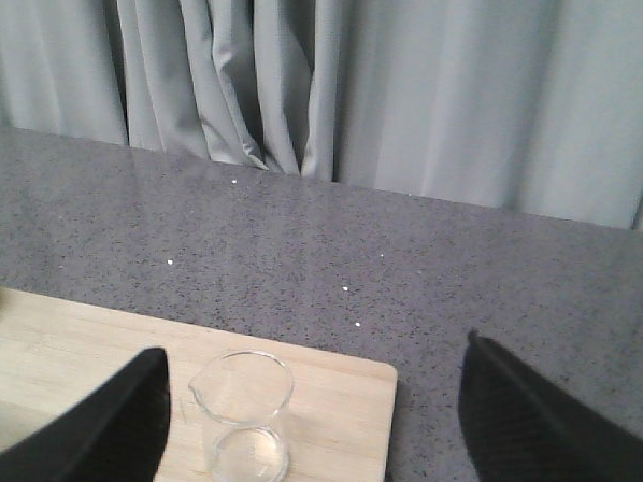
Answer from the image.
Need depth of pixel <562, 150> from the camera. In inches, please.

23.1 inches.

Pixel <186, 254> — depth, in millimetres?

502 millimetres.

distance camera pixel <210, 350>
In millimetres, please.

367 millimetres.

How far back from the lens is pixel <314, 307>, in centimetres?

44.4 centimetres.

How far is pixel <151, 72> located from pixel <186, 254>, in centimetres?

27.1 centimetres.

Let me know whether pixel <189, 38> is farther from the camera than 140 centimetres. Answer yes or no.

No.

